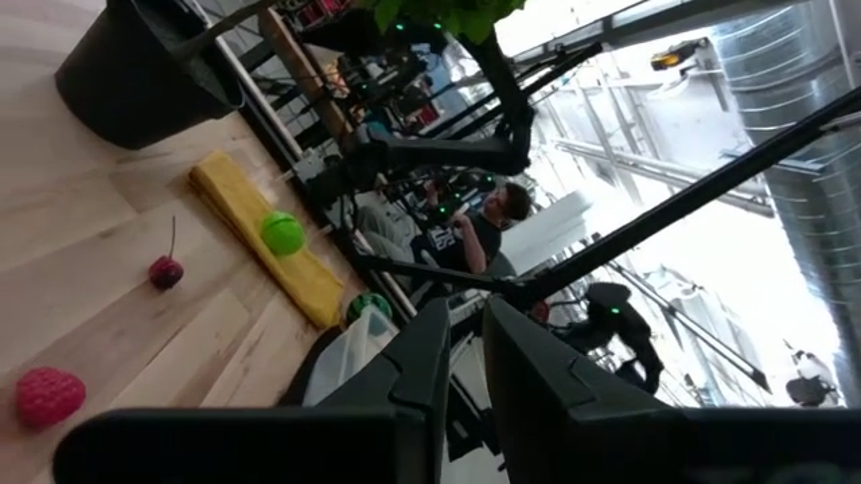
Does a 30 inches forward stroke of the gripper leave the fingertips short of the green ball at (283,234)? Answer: No.
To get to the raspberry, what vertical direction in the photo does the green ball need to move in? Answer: down
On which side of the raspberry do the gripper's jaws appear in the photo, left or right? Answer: right
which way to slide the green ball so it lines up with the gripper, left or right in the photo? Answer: right
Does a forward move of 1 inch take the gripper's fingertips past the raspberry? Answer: No.
